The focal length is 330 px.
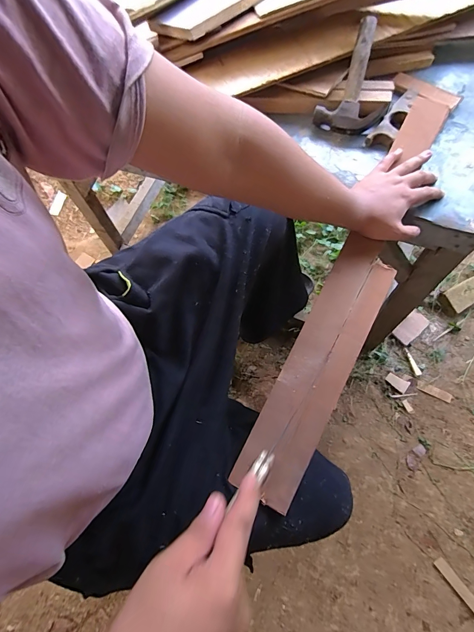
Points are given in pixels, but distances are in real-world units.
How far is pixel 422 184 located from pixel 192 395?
1.631 ft

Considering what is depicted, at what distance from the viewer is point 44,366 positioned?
26.2 centimetres

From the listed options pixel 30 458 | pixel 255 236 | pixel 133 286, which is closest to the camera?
pixel 30 458

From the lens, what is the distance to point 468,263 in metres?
1.112

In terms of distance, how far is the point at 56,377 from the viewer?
0.894 ft

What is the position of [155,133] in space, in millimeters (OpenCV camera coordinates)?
(-68, -152, 289)

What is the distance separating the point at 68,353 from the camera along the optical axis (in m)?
0.291

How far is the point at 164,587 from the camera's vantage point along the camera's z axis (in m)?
0.206

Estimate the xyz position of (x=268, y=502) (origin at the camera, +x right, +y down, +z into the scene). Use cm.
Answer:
(4.5, 26.4, 45.6)

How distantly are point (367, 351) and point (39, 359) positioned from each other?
0.958 m

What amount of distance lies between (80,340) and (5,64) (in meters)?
0.201

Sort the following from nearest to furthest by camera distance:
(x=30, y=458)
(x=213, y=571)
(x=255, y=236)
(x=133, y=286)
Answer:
1. (x=213, y=571)
2. (x=30, y=458)
3. (x=133, y=286)
4. (x=255, y=236)

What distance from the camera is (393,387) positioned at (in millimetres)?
986

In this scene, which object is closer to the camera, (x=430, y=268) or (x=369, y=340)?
(x=430, y=268)

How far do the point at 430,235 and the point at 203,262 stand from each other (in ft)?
1.291

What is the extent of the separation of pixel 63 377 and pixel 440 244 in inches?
24.11

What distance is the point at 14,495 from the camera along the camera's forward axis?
22.5 cm

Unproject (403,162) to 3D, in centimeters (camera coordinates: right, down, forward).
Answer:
(27.3, -25.0, 55.5)

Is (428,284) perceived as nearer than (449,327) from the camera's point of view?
Yes

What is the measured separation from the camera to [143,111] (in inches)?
10.85

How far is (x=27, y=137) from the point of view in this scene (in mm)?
261

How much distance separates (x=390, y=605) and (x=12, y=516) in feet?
3.119

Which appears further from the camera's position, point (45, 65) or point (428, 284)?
point (428, 284)
